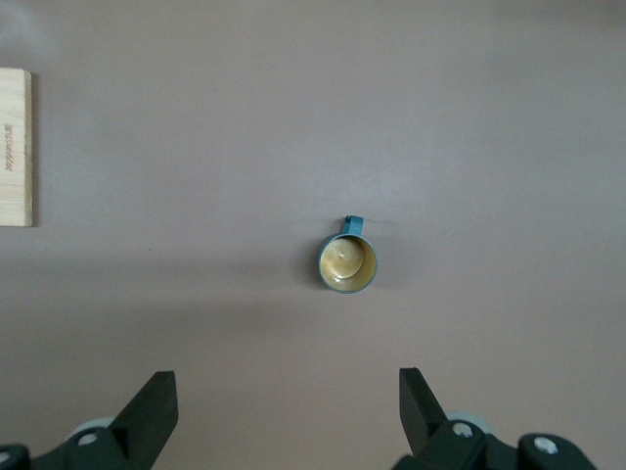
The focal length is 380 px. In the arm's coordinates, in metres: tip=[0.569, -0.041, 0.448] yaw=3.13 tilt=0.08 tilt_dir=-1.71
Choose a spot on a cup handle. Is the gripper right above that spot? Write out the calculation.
Cup handle: at (353, 224)
Where the gripper would land: (303, 262)
Offset right in the picture: about 0.077 m
Offset up in the picture: about 0.060 m
Picture right, in the arm's axes = (cos(yaw), sin(yaw)) = (cos(3.13), sin(3.13)) = (-1.000, 0.012)
Picture up, in the arm's axes = (-sin(yaw), cos(yaw)) = (-0.012, -1.000)
Move = offset right * picture right + offset up * picture up = 0.077 * (-1.000, 0.012) + 0.060 * (-0.012, -1.000) = (-0.078, -0.059) m
Goal = tip + move = (0.569, -0.041) + (-0.078, -0.059) = (0.491, -0.100) m
Length of the move = sqrt((-0.078)^2 + (-0.059)^2) = 0.098 m
Lined up (within 0.02 m)? 0.098 >= 0.02, so no
